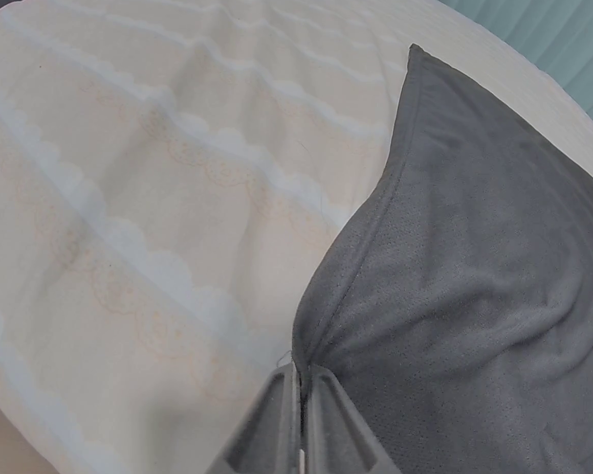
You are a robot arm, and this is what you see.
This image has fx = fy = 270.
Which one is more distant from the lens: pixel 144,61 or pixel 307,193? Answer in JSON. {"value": "pixel 144,61"}
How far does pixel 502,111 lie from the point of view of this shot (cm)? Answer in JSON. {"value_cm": 26.4}
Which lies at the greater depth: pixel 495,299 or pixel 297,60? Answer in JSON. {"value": "pixel 297,60"}
